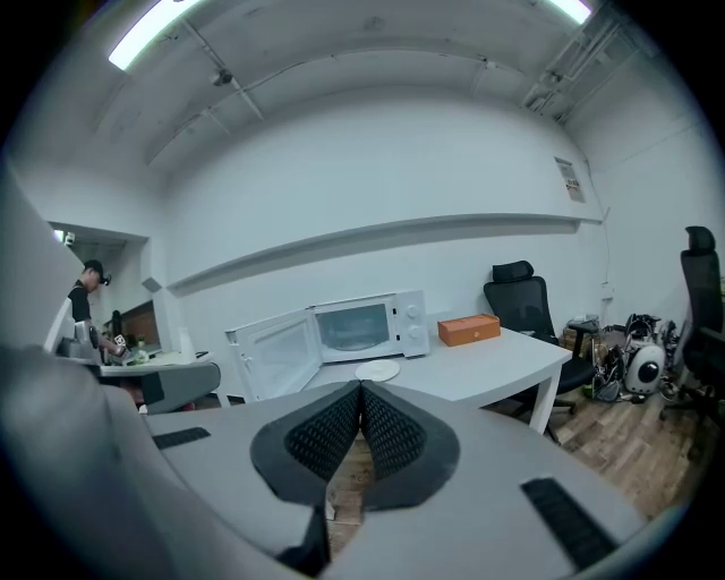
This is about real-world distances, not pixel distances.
The distance of pixel (x=366, y=178) from pixel (x=436, y=227) is about 68 cm.
In the real scene, pixel (x=385, y=278) and pixel (x=347, y=190) are separated by 74 cm, point to point.
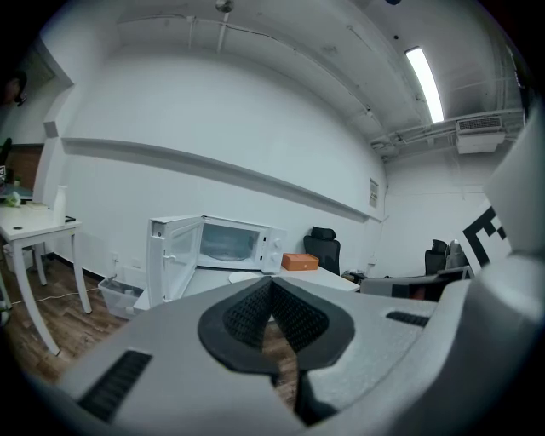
The distance of pixel (x=236, y=210) from pixel (x=283, y=222) is about 58 cm.
In the real scene, pixel (x=302, y=135) and pixel (x=164, y=180) are separated by 161 cm, point to point.
